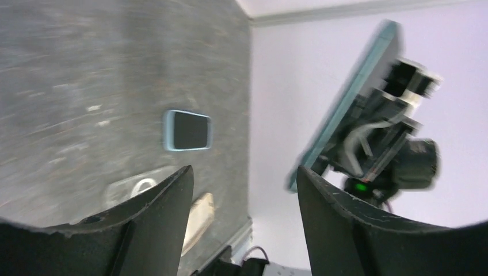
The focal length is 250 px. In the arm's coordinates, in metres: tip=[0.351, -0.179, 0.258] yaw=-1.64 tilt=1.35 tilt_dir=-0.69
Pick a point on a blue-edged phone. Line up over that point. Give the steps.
Blue-edged phone: pixel (187, 131)
Where the gripper would land: (6, 162)
Error right in the image ≈ 0.297 m
Error up in the image ≈ 0.045 m
Image right, in the arm's axes = (cos(yaw), sin(yaw)) = (cos(-1.64), sin(-1.64)) = (-0.069, -0.998)
Image up, in the arm's axes = (-sin(yaw), cos(yaw)) = (0.998, -0.069)
Move = error right · image right + error up · image up = 0.297 · (-0.069, -0.998) + 0.045 · (0.998, -0.069) = (0.024, -0.300) m
Goal = tip + move = (0.351, -0.179) + (0.024, -0.300) = (0.375, -0.479) m
Distance to move = √(0.024² + (-0.300)²) = 0.301 m
Already lined up (within 0.02 m)? 0.301 ≥ 0.02, so no
